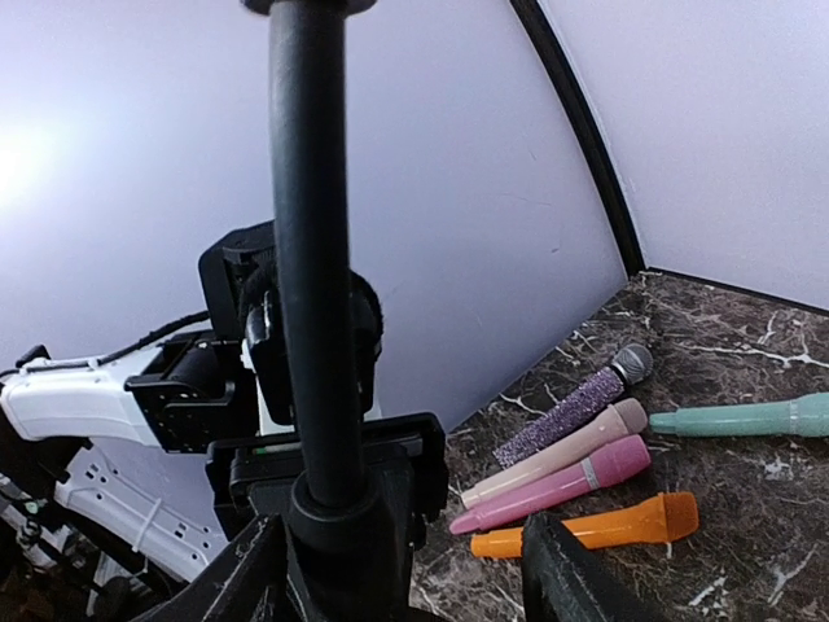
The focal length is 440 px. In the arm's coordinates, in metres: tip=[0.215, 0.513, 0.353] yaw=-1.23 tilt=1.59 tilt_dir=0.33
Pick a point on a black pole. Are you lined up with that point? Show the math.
Black pole: at (306, 29)
Going straight down, the gripper lands at: (404, 537)
Error right in the picture ~ 0.035 m, after correcting for the viewing angle (in raw pixels, the point is left of the landing spot)
Error up in the picture ~ 0.000 m
Picture right, in the arm's axes = (cos(yaw), sin(yaw)) = (cos(-1.23), sin(-1.23)) = (0.334, -0.942)
Picture up, in the arm's axes = (-sin(yaw), cos(yaw)) = (0.942, 0.334)
Move = error right * picture right + error up * picture up = 0.035 * (0.334, -0.942) + 0.000 * (0.942, 0.334) = (0.012, -0.033) m
Target = tip + move = (0.215, 0.513) + (0.012, -0.033) = (0.227, 0.480) m
Distance to move = sqrt(0.012**2 + (-0.033)**2) = 0.035 m
Lined up (within 0.02 m)? 0.035 >= 0.02, so no
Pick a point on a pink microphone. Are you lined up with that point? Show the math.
Pink microphone: at (614, 463)
Going straight down, the gripper lands at: (404, 537)
Error right in the picture ~ 0.087 m
Error up in the picture ~ 0.241 m
Picture right, in the arm's axes = (cos(yaw), sin(yaw)) = (cos(-1.23), sin(-1.23)) = (0.334, -0.942)
Picture up, in the arm's axes = (-sin(yaw), cos(yaw)) = (0.942, 0.334)
Move = error right * picture right + error up * picture up = 0.087 * (0.334, -0.942) + 0.241 * (0.942, 0.334) = (0.256, -0.001) m
Target = tip + move = (0.215, 0.513) + (0.256, -0.001) = (0.471, 0.512) m
Distance to move = sqrt(0.256**2 + (-0.001)**2) = 0.256 m
Lined up (within 0.02 m)? 0.256 >= 0.02, so no
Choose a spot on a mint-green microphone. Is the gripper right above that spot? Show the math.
Mint-green microphone: at (709, 421)
Going straight down, the gripper lands at: (404, 537)
Error right in the picture ~ 0.202 m
Error up in the picture ~ 0.236 m
Picture right, in the arm's axes = (cos(yaw), sin(yaw)) = (cos(-1.23), sin(-1.23)) = (0.334, -0.942)
Picture up, in the arm's axes = (-sin(yaw), cos(yaw)) = (0.942, 0.334)
Move = error right * picture right + error up * picture up = 0.202 * (0.334, -0.942) + 0.236 * (0.942, 0.334) = (0.290, -0.111) m
Target = tip + move = (0.215, 0.513) + (0.290, -0.111) = (0.505, 0.402) m
Distance to move = sqrt(0.290**2 + (-0.111)**2) = 0.311 m
Lined up (within 0.02 m)? 0.311 >= 0.02, so no
